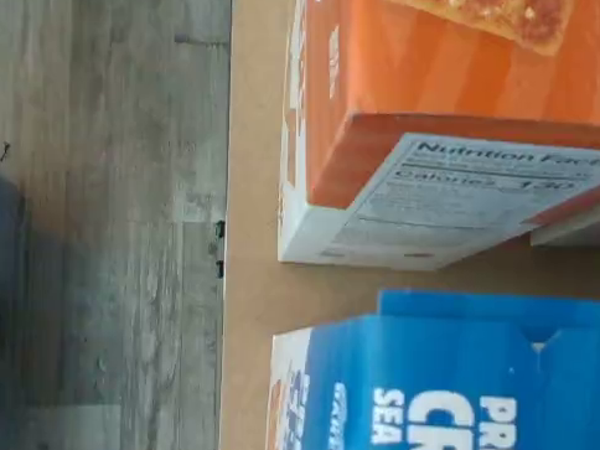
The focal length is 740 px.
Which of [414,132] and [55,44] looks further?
[55,44]

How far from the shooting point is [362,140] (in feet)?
0.47

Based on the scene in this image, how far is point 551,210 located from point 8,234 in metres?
0.95

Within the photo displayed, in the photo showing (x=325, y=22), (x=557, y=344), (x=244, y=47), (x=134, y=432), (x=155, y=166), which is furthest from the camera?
(x=155, y=166)

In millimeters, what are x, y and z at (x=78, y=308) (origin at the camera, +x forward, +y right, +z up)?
(1019, -294, -111)

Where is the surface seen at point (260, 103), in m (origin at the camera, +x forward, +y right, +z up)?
(0.344, -0.018, 0.055)

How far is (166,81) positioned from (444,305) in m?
1.01

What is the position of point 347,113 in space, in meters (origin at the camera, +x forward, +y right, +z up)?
(0.133, 0.008, 0.020)

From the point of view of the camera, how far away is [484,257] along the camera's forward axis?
0.33m

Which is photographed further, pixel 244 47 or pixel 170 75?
pixel 170 75

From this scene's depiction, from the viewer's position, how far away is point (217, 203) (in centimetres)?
106.2

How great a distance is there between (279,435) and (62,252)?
33.28 inches

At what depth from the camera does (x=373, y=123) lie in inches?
5.27

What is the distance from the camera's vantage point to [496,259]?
33.4 cm

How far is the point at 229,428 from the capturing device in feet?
1.04

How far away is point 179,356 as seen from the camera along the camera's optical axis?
3.345ft

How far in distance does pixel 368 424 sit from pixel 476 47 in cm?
6.7

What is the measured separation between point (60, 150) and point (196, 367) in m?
0.35

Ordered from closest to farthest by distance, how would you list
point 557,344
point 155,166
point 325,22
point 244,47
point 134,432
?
point 557,344
point 325,22
point 244,47
point 134,432
point 155,166

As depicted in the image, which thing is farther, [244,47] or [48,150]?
[48,150]

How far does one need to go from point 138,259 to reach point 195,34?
1.105 feet

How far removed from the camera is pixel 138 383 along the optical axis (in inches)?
39.69

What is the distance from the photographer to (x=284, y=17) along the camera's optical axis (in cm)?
35.3
